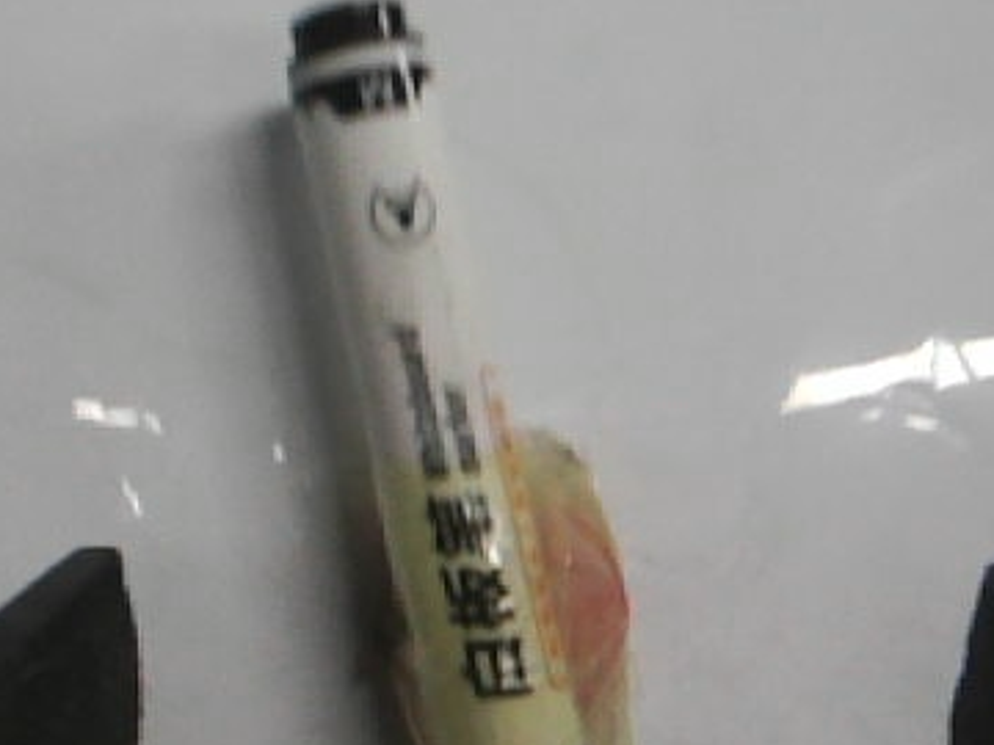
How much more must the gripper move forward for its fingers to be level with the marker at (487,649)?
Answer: About 2 cm.
